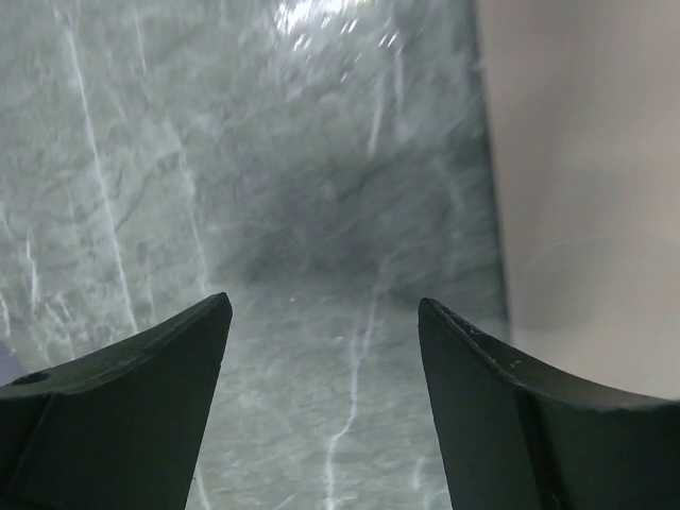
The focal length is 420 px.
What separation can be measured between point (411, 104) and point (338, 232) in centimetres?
4.9

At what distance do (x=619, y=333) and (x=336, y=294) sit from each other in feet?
0.336

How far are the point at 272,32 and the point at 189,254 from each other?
88mm

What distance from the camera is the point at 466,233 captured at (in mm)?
138

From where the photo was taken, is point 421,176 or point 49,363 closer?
point 421,176

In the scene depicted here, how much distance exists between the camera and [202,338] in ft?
0.402

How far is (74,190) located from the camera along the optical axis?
16.0cm

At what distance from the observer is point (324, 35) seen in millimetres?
117

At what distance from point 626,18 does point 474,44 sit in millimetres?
36

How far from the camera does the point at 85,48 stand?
131mm

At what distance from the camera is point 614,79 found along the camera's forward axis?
109 millimetres

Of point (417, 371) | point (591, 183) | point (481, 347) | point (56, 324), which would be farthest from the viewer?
point (56, 324)

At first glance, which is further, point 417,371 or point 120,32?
point 417,371

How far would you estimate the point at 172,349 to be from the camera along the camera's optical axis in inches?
3.96

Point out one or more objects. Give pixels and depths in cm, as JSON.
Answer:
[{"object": "marble tabletop", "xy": [319, 159], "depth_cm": 13.5}]

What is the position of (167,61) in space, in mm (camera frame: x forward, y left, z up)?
(129, 53, 61)

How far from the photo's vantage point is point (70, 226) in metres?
0.169

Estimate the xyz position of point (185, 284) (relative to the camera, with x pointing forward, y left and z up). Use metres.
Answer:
(0.172, 0.064, -0.011)
